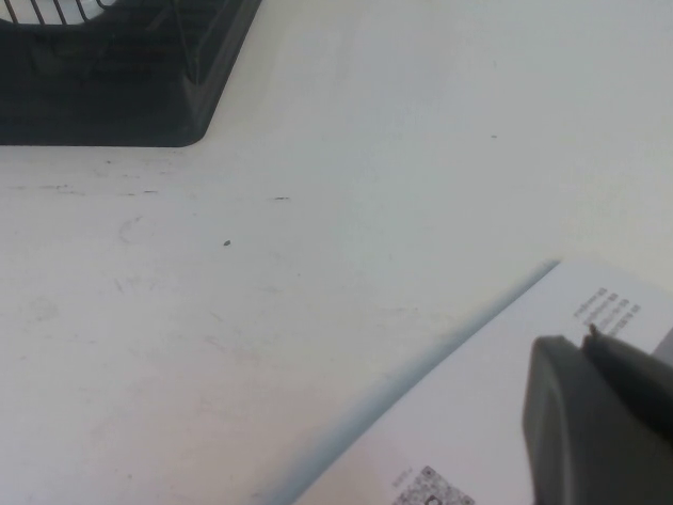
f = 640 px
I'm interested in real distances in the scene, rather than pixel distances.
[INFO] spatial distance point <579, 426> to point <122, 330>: 24.9 centimeters.
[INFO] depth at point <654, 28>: 51.3 centimeters.
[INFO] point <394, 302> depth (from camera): 29.9 centimeters.
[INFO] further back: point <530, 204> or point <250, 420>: Point <530, 204>.
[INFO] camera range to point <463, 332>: 28.3 centimeters.
